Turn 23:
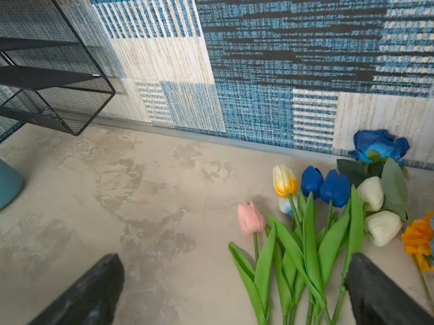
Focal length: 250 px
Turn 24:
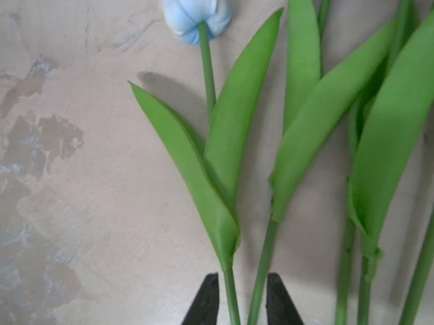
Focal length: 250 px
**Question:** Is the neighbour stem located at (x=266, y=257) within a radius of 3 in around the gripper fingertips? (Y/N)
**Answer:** Y

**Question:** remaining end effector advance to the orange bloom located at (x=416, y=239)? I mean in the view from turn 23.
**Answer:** approximately 5.1 in

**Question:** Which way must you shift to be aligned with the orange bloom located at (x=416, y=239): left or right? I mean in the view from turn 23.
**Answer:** right

